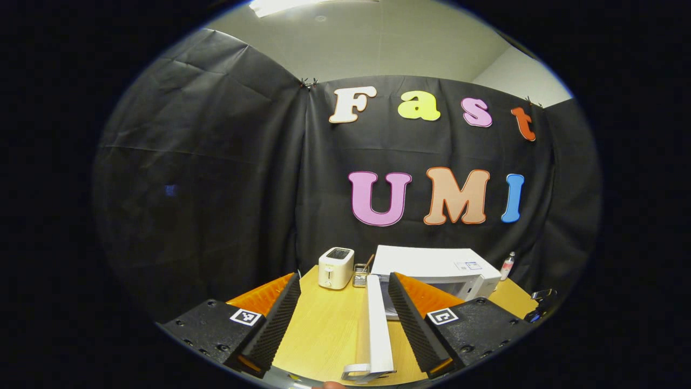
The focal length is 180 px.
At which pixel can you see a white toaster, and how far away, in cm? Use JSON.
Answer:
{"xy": [336, 267], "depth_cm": 59.4}

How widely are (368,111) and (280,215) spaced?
80.8 centimetres

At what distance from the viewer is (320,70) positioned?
3.284 feet

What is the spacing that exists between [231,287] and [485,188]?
124.2 cm

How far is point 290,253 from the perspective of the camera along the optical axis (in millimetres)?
884

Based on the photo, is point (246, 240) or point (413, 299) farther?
point (246, 240)

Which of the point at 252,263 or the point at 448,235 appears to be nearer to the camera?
the point at 252,263

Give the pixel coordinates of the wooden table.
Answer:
(324, 329)

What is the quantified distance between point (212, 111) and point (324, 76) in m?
0.97

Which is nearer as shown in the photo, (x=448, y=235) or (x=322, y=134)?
(x=448, y=235)

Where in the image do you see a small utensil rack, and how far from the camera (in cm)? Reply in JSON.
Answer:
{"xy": [360, 276], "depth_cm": 68.5}

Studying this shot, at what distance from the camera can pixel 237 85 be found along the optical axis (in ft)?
1.52

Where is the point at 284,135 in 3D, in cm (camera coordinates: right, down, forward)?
(-32.9, -37.9, 84.4)

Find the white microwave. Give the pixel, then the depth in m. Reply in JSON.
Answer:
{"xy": [432, 267], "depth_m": 0.413}

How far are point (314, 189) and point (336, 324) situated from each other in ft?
2.44

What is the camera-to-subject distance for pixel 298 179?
0.96m

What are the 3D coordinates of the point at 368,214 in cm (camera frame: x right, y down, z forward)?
(11.4, 9.4, 83.9)

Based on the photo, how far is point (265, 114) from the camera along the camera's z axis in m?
0.67

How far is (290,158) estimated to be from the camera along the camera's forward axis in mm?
876

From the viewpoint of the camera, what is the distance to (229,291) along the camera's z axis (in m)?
0.47

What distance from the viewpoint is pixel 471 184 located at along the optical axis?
0.67 m
